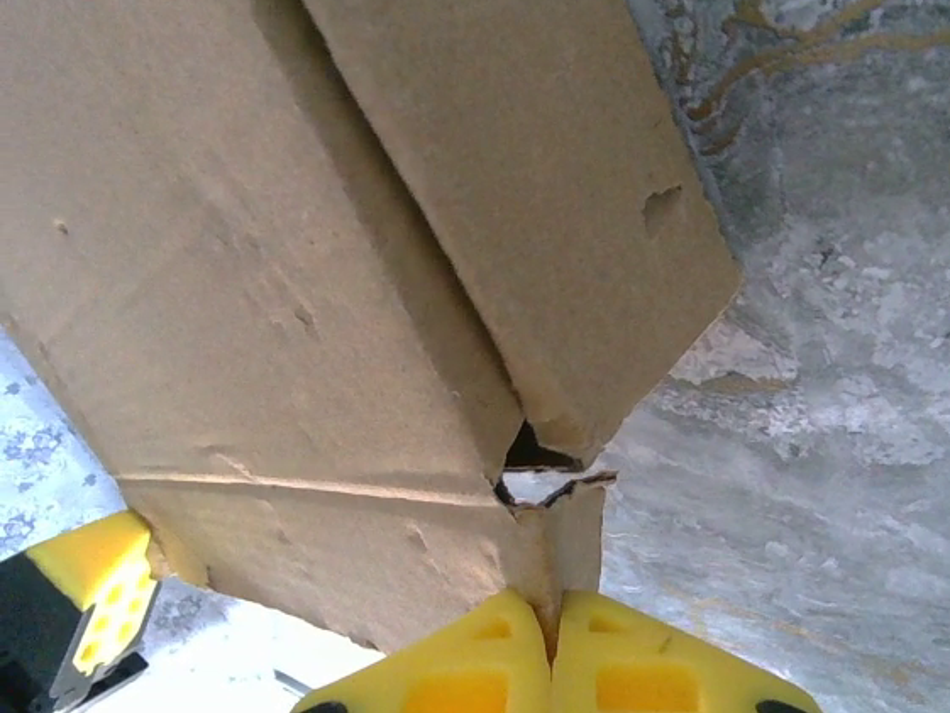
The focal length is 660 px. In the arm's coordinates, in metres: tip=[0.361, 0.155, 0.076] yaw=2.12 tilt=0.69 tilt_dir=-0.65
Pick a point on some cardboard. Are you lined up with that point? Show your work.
Cardboard: pixel (295, 370)
Going straight down, the gripper lands at: (737, 398)
Error right in the image: about -0.050 m
Error up in the image: about 0.024 m
Image right, in the arm's axes = (cos(yaw), sin(yaw)) = (cos(2.12), sin(2.12)) = (-0.522, 0.853)
Image up, in the arm's axes = (-sin(yaw), cos(yaw)) = (-0.853, -0.522)
Move = error right * image right + error up * image up = -0.050 * (-0.522, 0.853) + 0.024 * (-0.853, -0.522) = (0.006, -0.055) m
New position = tip + move = (0.361, 0.155) + (0.006, -0.055) = (0.367, 0.100) m
Distance to move = sqrt(0.006^2 + (-0.055)^2) = 0.055 m
Lined up (within 0.02 m)? 0.055 >= 0.02, so no
